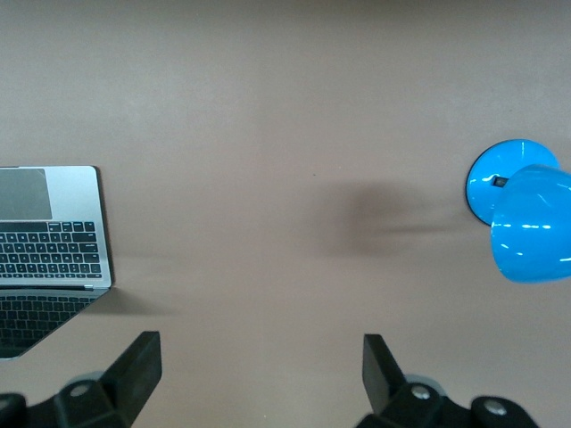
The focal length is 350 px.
<question>Tell the distance of the fingers tips to the lamp.</question>
<answer>around 286 mm</answer>
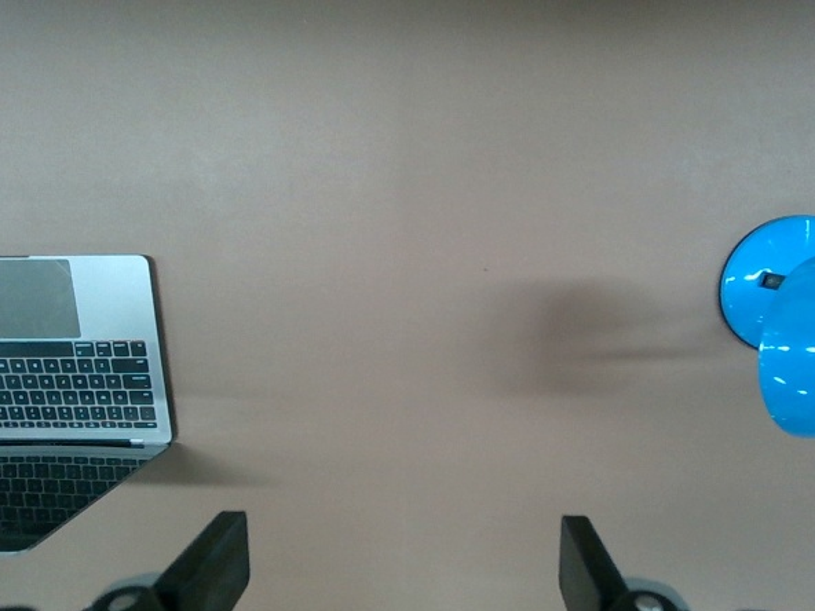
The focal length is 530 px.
<question>Tell the distance of the fingers tips to the lamp.</question>
<answer>around 286 mm</answer>
